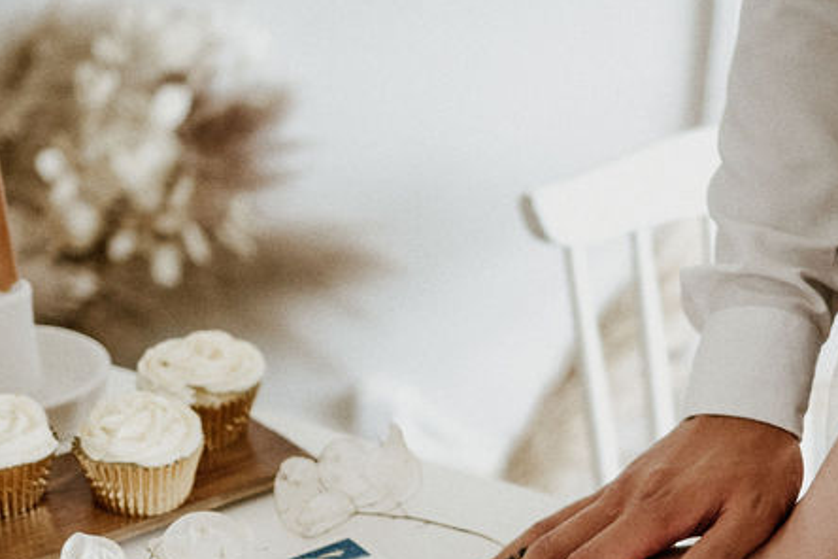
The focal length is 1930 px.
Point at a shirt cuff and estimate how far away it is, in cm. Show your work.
Position in the image: (755, 367)
Opposite edges: (686, 384), (816, 354)
Size in pixels = sqrt((816 - 686)^2 + (384 - 354)^2) = 133 px
Actual size ≈ 6.4 cm
Distance from the camera = focal length * actual size / size in pixels = 1930 * 6.4 / 133 = 92.9 cm
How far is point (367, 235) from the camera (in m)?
1.328
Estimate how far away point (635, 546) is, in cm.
84.5
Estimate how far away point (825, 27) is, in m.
0.918
